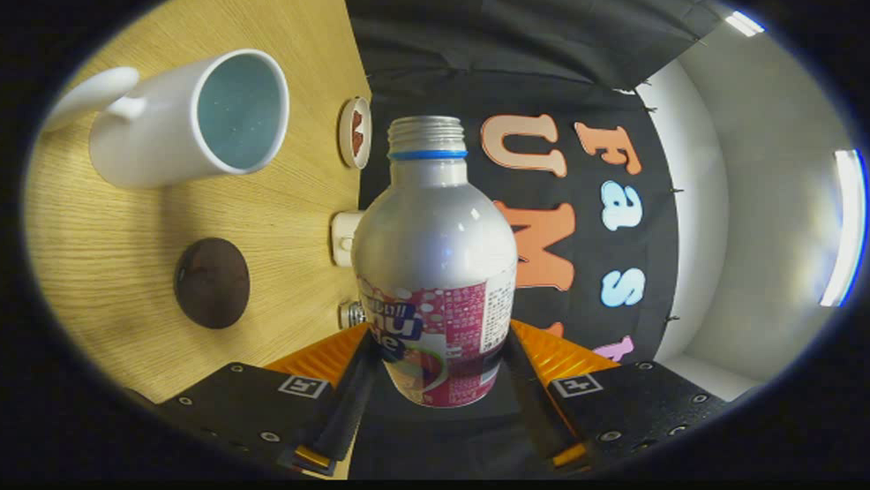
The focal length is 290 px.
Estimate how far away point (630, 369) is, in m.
0.066
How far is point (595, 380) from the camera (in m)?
0.066
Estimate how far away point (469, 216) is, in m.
0.097
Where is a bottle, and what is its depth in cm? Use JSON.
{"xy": [435, 245], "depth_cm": 9.1}
